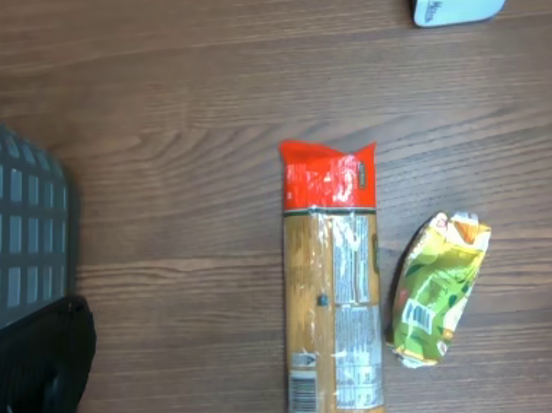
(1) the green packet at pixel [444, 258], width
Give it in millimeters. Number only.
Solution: 59
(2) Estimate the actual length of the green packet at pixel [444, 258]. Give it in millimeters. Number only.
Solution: 136
